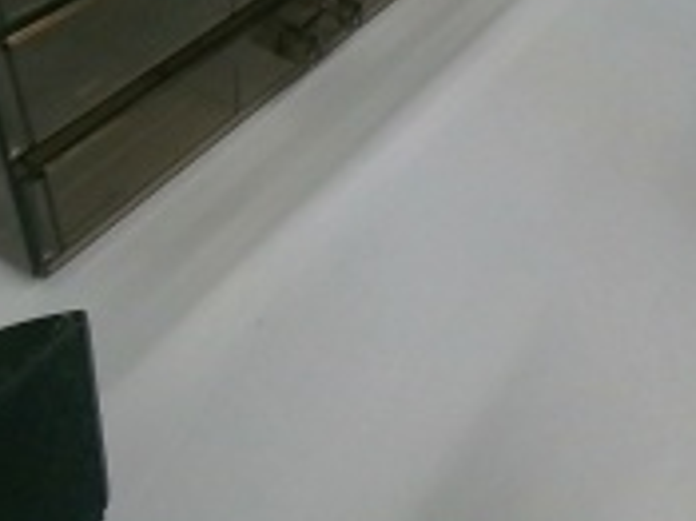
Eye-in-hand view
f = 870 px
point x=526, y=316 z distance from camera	24.0 cm
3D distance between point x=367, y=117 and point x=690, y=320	12.1 cm
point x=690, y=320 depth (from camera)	24.5 cm
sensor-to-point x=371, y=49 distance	31.0 cm
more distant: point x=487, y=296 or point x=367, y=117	Point x=367, y=117
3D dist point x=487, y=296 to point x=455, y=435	4.6 cm
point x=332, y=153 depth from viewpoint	27.4 cm
